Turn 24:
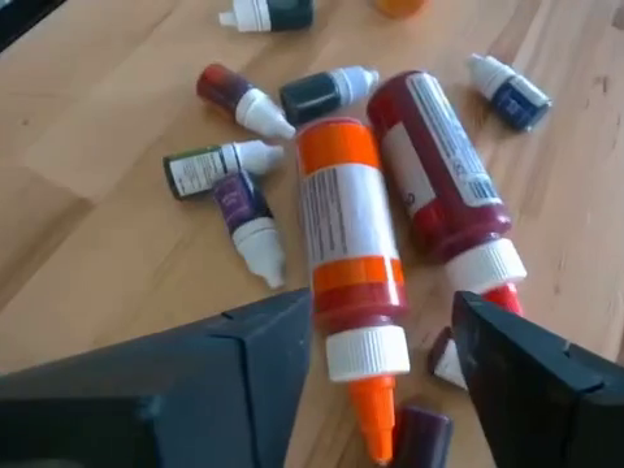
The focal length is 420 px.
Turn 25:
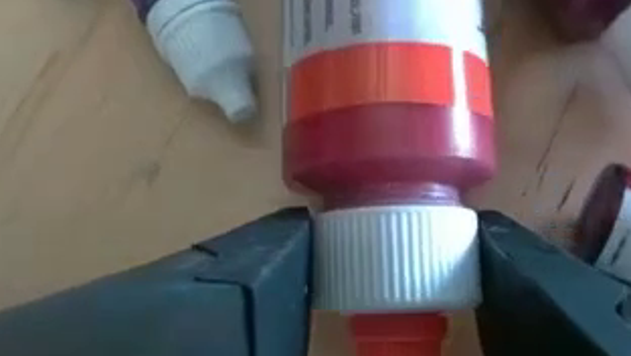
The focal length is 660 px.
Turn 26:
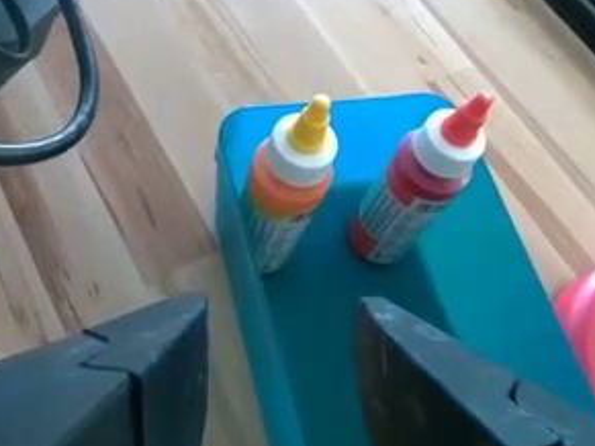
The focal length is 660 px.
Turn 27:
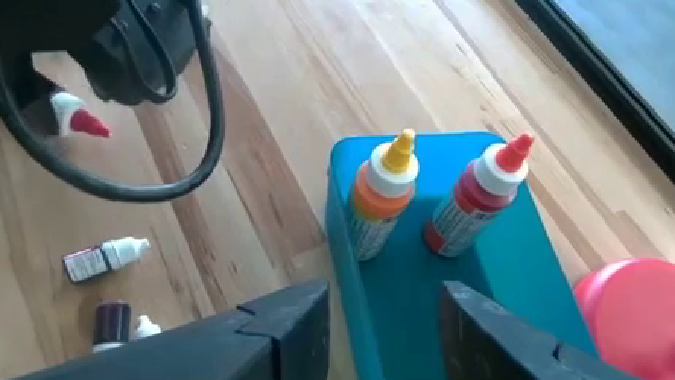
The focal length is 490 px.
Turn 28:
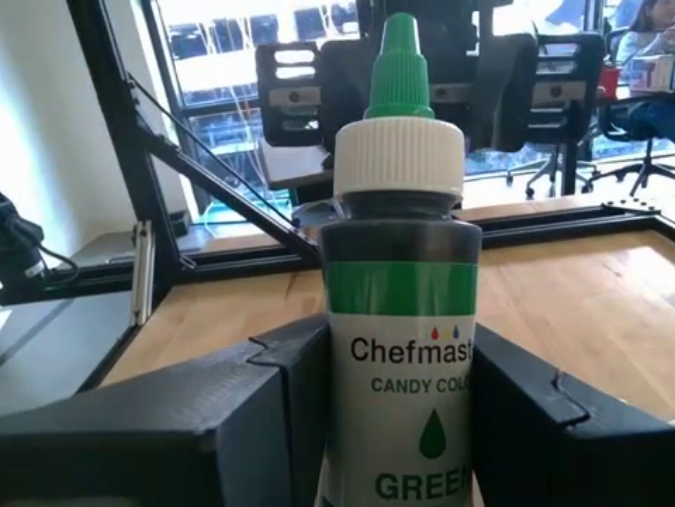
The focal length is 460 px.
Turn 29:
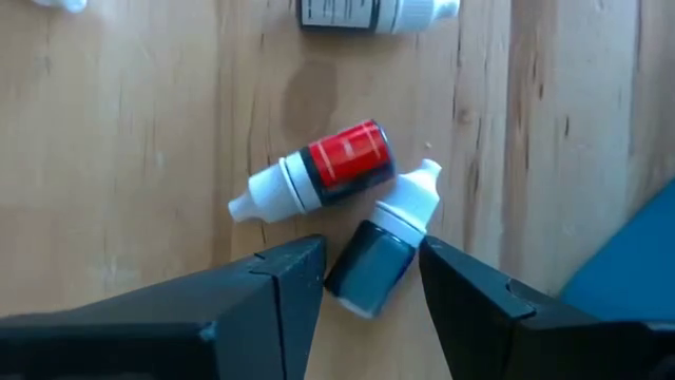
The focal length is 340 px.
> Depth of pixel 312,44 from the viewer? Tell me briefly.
Its depth is about 0.106 m.
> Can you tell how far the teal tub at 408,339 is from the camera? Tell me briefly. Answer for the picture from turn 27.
The depth is 0.323 m.
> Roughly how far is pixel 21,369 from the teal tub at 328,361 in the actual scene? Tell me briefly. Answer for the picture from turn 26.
Close to 0.280 m.
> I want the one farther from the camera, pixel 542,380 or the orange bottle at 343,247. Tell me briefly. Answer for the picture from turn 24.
The orange bottle at 343,247, I'd say.
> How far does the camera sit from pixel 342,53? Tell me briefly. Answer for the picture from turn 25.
I'd say 0.098 m.
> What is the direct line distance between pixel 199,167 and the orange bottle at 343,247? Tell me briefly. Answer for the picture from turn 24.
Roughly 0.071 m in a straight line.
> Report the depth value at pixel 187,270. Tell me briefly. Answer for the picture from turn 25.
It's about 0.079 m away.
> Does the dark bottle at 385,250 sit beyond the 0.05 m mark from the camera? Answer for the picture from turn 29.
Yes
